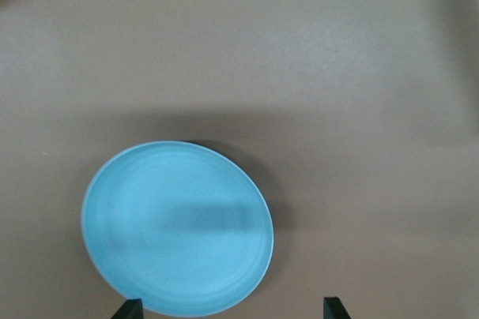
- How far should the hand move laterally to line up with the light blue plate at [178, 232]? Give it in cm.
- I'd say 7.2 centimetres to the left.
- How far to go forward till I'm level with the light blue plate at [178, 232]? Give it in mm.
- 173 millimetres from the fingertips.
